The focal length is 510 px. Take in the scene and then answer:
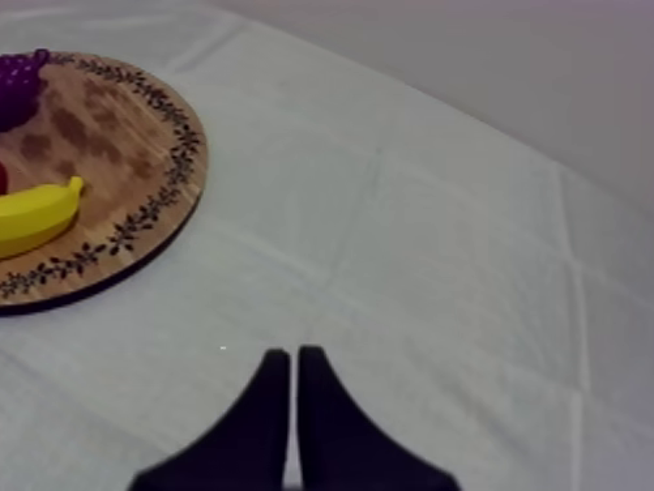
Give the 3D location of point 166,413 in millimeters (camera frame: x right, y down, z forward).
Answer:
(-84, 89, 248)

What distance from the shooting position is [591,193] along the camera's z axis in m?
0.568

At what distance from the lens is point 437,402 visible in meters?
0.303

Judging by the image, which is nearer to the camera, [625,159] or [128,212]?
[128,212]

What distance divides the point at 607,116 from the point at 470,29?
0.663ft

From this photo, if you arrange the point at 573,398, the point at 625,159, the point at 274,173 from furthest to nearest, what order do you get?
the point at 625,159 → the point at 274,173 → the point at 573,398

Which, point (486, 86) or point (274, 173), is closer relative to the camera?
point (274, 173)

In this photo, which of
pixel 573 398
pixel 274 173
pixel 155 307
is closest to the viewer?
pixel 155 307

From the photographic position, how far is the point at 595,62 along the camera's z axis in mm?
518

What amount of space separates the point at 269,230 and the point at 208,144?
10.1cm

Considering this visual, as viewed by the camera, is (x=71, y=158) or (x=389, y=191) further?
(x=389, y=191)

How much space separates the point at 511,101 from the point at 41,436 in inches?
23.00

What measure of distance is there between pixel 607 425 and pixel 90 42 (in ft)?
2.015

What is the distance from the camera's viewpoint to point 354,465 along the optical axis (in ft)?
0.201

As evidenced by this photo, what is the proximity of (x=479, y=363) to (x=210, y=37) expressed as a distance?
455mm

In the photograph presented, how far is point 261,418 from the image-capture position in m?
0.074

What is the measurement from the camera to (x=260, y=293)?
324mm

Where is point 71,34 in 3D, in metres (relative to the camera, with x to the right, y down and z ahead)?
(-0.288, -0.240, 0.486)

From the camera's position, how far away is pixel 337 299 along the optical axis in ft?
1.114

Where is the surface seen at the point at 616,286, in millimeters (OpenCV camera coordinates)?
(296, 42, 457)

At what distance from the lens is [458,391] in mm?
314

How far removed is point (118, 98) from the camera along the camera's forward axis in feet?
1.380

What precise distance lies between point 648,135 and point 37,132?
2.215 ft
